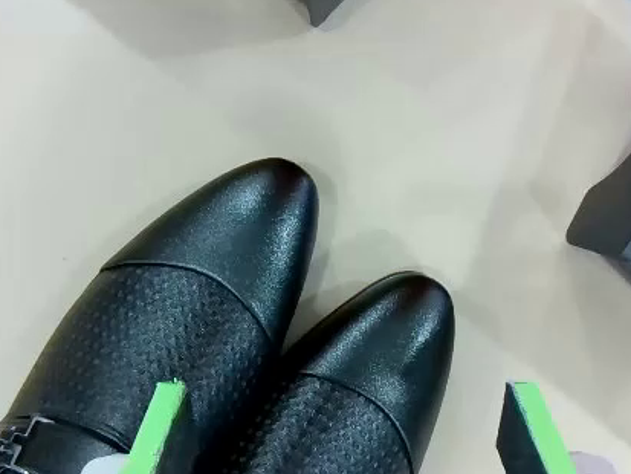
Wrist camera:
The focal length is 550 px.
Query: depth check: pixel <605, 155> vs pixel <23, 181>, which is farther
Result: Pixel <605, 155>.
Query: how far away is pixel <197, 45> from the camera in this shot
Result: 274 mm.
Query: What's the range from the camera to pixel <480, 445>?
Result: 262 mm.
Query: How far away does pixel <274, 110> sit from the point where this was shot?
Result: 274 mm.
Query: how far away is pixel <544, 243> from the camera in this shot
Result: 282 mm.
